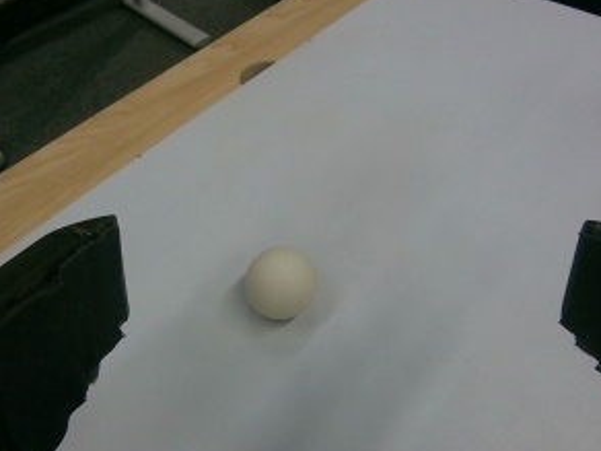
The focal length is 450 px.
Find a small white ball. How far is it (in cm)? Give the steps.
Location: (278, 283)
Edges: (253, 310), (308, 255)
Span in the image = √((308 − 253)² + (310 − 255)²) = 78 px
True span ≈ 4.3 cm
Depth = focal length × true span / span in the image = 450 × 4.3 / 78 = 24.8 cm
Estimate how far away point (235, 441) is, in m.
0.22
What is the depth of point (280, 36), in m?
0.48
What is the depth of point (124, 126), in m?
0.40
